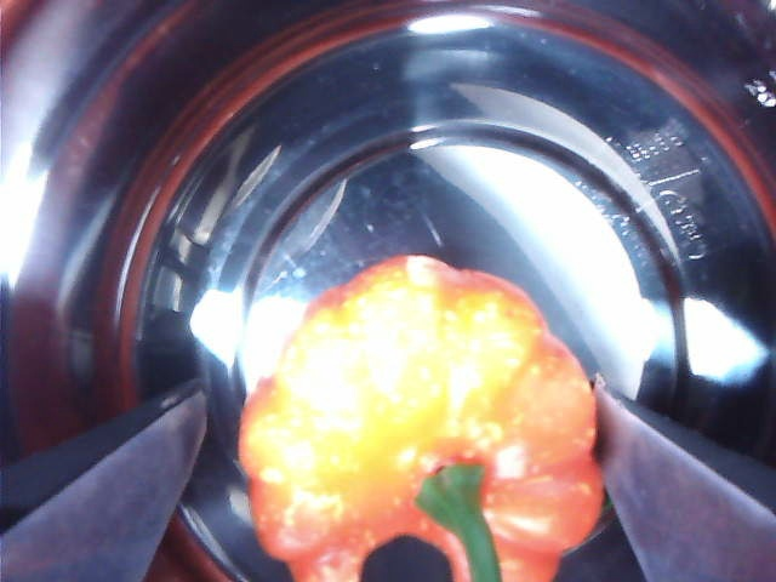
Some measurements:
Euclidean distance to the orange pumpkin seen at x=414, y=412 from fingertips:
36 mm.
